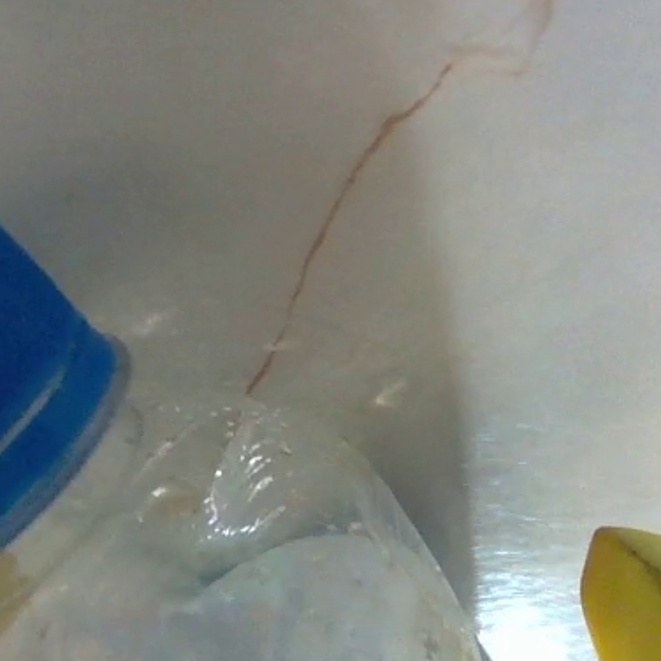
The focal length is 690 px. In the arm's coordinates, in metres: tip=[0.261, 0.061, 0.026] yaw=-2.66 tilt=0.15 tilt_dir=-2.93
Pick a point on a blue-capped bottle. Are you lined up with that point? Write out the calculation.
Blue-capped bottle: at (102, 566)
Going straight down, the gripper lands at: (290, 555)
Offset right in the picture ~ -0.025 m
Offset up in the picture ~ 0.003 m
Picture right, in the arm's axes = (cos(yaw), sin(yaw)) = (cos(-2.66), sin(-2.66)) = (-0.886, -0.463)
Picture up, in the arm's axes = (-sin(yaw), cos(yaw)) = (0.463, -0.886)
Move = offset right * picture right + offset up * picture up = -0.025 * (-0.886, -0.463) + 0.003 * (0.463, -0.886) = (0.024, 0.009) m
Goal = tip + move = (0.261, 0.061) + (0.024, 0.009) = (0.285, 0.070) m
Length of the move = sqrt(0.024**2 + 0.009**2) = 0.026 m
Lined up (within 0.02 m)? 0.026 >= 0.02, so no
